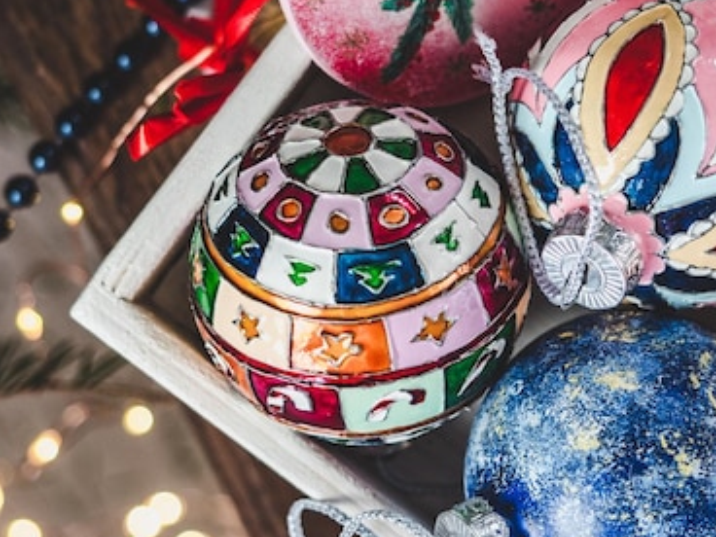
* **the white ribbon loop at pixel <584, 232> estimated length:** 7.0cm
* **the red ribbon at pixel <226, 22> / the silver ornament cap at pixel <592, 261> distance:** 12.9cm
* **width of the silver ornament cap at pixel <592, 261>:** 2.3cm
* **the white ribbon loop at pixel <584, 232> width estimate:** 2.0cm
